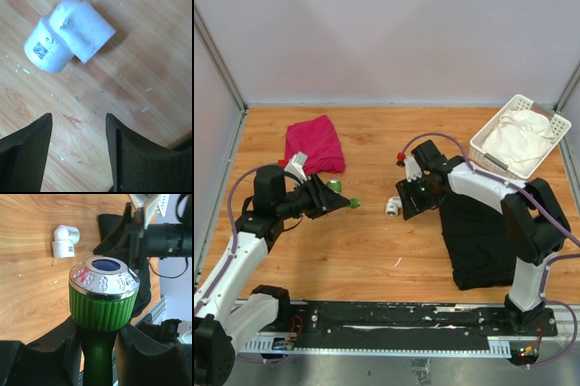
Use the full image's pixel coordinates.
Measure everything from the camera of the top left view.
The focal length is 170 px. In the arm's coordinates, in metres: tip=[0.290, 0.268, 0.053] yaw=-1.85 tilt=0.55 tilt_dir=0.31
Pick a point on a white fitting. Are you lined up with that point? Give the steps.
White fitting: at (67, 34)
Going straight down, the gripper lands at: (89, 102)
Offset right in the picture ≈ -0.005 m
Offset up in the picture ≈ 0.068 m
Picture right, in the arm's axes = (cos(yaw), sin(yaw)) = (cos(-1.85), sin(-1.85)) = (-0.276, -0.961)
Picture up, in the arm's axes = (-sin(yaw), cos(yaw)) = (0.961, -0.276)
Move = offset right * picture right + offset up * picture up = -0.005 * (-0.276, -0.961) + 0.068 * (0.961, -0.276) = (0.067, -0.014) m
Goal = tip + move = (0.290, 0.268) + (0.067, -0.014) = (0.357, 0.254) m
Length of the move = sqrt(0.067^2 + (-0.014)^2) = 0.068 m
Lined up (within 0.02 m)? 0.068 >= 0.02, so no
